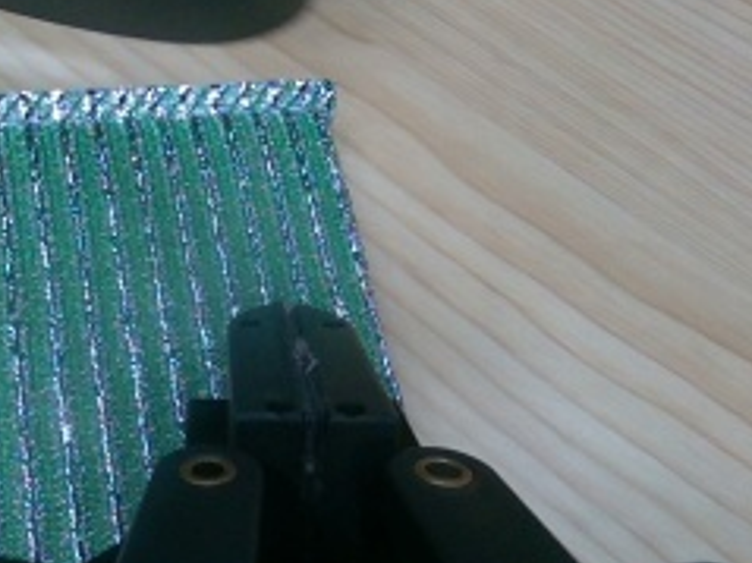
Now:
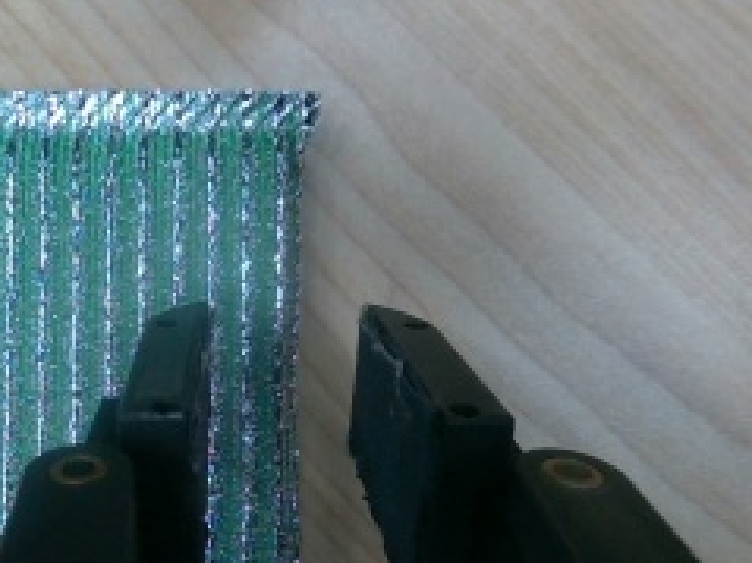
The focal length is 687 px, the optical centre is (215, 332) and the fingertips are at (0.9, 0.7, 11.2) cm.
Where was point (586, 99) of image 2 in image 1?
[593, 131]
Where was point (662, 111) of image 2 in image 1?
[651, 137]
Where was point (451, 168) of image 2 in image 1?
[508, 190]
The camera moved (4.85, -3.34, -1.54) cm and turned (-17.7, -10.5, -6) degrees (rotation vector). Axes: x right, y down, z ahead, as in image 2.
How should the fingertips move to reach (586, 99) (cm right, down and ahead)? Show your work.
Same point in image 1: (593, 131)
Lens distortion: small
Corrected for the turn = (593, 131) rotated by (17.7, 10.5, 6) degrees = (901, -121)
Disparity in x = 901 - 586 = 315 px
Pixels from centre = 901 - 215 = 686 px
Depth = (focal length · move right - pixels from centre · move ahead) / disparity = (687 · 4.85 - 686 · (-1.54)) / 315 = (3331.95 - (-1056.44)) / 315 = 4388.39 / 315 = 13.9 cm
Right of the camera = (x - centre x) · depth / focal length = (586 - 215) · 13.9 / 687 = 7.5 cm
Down from the camera = (y - centre y) · depth / focal length = (99 - 332) · 13.9 / 687 = -4.7 cm
From the fingertips = (right, down, depth) - fingertips = (7.5, -4.7, 13.9) - (0.9, 0.7, 11.2) = (6.6, -5.4, 2.7) cm
Is that point where the fingertips would close? no
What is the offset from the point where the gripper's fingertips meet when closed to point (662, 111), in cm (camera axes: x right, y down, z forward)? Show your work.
Same point in image 1: (651, 137)
Lens distortion: small
Corrected for the turn = (651, 137) rotated by (17.7, 10.5, 6) degrees = (987, -110)
Disparity in x = 987 - 662 = 325 px
Pixels from centre = 987 - 215 = 772 px
Depth = (focal length · move right - pixels from centre · move ahead) / disparity = (687 · 4.85 - 772 · (-1.54)) / 325 = (3331.95 - (-1188.88)) / 325 = 4520.83 / 325 = 13.9 cm
Right of the camera = (x - centre x) · depth / focal length = (662 - 215) · 13.9 / 687 = 9.0 cm
Down from the camera = (y - centre y) · depth / focal length = (111 - 332) · 13.9 / 687 = -4.5 cm
From the fingertips = (right, down, depth) - fingertips = (9.0, -4.5, 13.9) - (0.9, 0.7, 11.2) = (8.1, -5.2, 2.7) cm
Is that point where the fingertips would close? no
